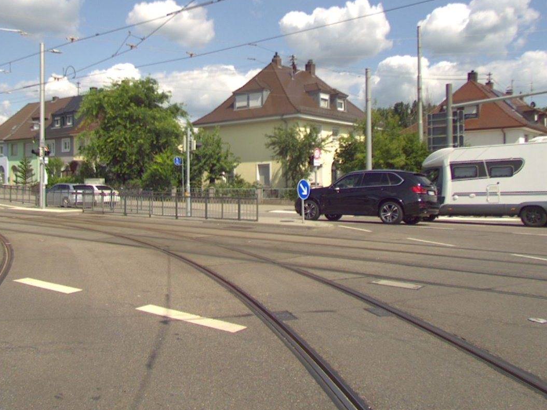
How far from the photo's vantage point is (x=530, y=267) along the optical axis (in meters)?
9.09

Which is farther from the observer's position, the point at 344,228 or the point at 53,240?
the point at 344,228

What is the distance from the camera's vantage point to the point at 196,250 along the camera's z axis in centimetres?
1046

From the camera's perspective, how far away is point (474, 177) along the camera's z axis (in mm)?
19562

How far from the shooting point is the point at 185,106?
45.6m

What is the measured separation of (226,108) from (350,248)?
3208 cm

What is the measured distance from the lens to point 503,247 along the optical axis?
11.9m

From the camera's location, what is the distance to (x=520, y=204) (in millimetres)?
18815

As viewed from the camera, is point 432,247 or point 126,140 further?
point 126,140

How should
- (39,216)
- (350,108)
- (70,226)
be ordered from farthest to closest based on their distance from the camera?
(350,108)
(39,216)
(70,226)

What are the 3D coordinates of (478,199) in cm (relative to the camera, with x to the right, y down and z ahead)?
(709, -22, 1954)

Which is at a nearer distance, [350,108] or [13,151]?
[350,108]

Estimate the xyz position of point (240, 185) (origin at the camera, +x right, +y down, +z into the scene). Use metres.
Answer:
(-2.29, -1.26, 34.91)

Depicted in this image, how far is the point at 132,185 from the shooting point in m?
38.6

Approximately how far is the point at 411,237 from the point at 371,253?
336 centimetres

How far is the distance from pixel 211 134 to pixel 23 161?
2624 cm

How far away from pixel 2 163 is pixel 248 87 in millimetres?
34056

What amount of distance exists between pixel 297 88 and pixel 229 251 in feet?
107

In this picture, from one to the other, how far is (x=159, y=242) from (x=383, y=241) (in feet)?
17.1

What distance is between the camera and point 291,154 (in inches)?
1359

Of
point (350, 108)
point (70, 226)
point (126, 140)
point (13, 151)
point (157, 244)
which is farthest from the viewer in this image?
point (13, 151)

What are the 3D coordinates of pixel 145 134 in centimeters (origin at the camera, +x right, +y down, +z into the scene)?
(-1003, -537, 3933)

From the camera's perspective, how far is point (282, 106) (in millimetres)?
37693
